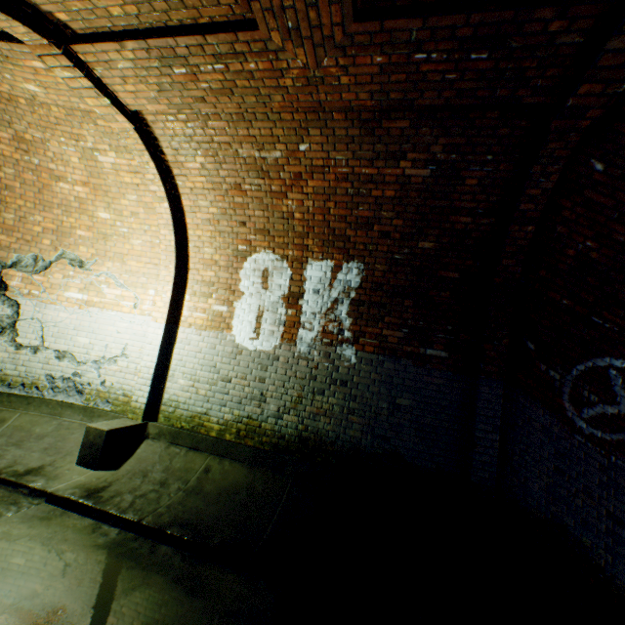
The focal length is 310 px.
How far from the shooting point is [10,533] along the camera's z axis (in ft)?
9.71

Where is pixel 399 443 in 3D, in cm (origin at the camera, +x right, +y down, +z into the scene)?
(120, 180, 428)

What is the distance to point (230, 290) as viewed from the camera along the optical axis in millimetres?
5156

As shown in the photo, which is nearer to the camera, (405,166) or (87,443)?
(405,166)

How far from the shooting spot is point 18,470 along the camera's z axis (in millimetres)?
3895

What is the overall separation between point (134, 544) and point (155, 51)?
4.86 meters

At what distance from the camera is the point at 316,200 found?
4395mm

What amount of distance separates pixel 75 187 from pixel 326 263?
14.2 ft

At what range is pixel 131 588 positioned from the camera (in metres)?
2.58

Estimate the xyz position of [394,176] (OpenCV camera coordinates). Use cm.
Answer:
(102, -171, 393)

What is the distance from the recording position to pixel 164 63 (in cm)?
315

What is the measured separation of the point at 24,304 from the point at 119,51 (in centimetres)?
454

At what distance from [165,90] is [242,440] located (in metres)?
4.63

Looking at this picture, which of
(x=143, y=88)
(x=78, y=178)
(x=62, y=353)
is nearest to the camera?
(x=143, y=88)

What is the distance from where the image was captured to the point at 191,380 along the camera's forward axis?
5.07m

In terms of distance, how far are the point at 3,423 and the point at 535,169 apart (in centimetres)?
791

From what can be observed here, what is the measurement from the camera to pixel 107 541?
3.09m

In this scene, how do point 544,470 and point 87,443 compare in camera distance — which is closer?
point 544,470

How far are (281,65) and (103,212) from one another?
411cm

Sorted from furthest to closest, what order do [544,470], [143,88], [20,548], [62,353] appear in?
[62,353] → [544,470] → [143,88] → [20,548]

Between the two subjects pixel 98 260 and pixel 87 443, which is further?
pixel 98 260

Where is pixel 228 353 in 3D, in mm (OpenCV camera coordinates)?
(-1359, 652, 5027)

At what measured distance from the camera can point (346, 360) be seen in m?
4.62
